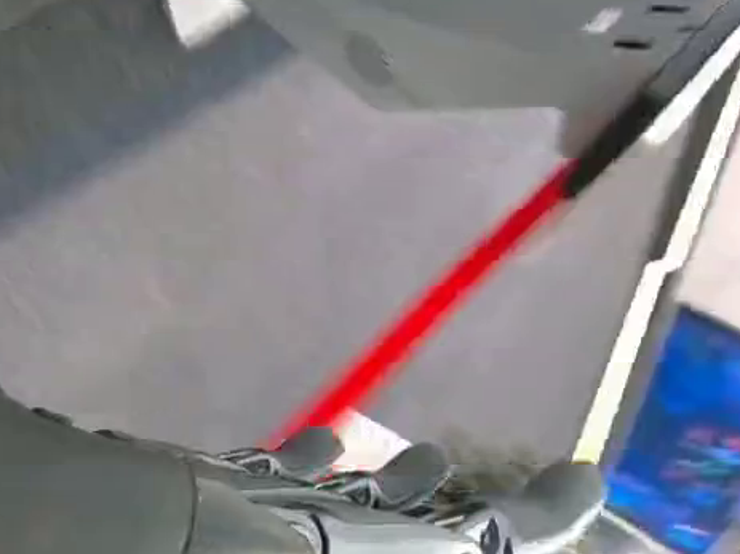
what depth is pixel x=381, y=51 at
Give it in cm.
103.9

what depth is pixel x=616, y=125 at
Give it in cm.
81.0

what depth is pixel x=523, y=43 at
Give it in cm.
88.0

what depth is pixel x=681, y=64 at
Give it in cm.
76.1

what depth is pixel x=603, y=158 at
Give it in cm.
81.9

what depth is pixel x=448, y=90 at
Give it in cm.
100.9

How far off is pixel x=317, y=2 from whoever took this picture, in cm?
104.9

Let me check the distance from pixel x=616, y=125 to pixel x=381, y=51. Give it in cm.
38.7

